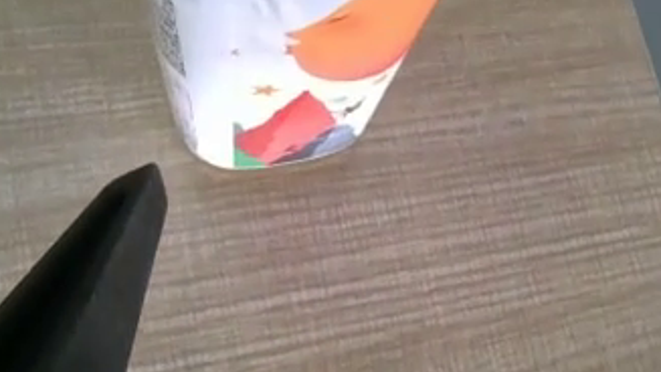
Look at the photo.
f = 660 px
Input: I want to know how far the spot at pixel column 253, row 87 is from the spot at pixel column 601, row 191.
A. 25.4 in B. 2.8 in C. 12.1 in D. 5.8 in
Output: D
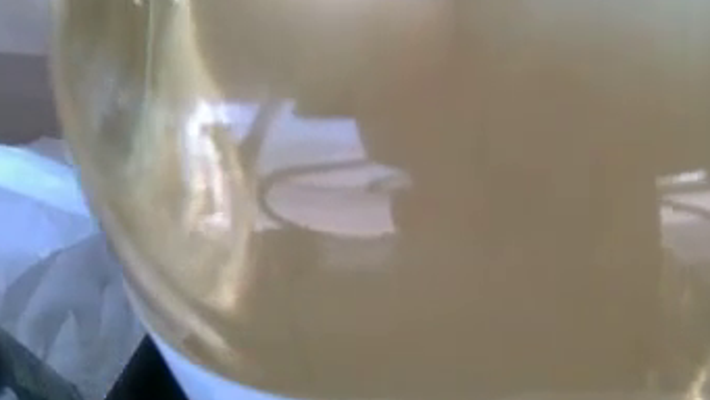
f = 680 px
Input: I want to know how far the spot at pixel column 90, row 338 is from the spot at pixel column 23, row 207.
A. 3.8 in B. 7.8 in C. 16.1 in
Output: A
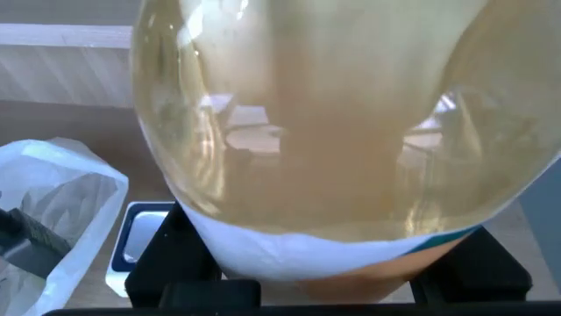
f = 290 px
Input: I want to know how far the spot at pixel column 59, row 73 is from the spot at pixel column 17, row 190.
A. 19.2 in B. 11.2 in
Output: B
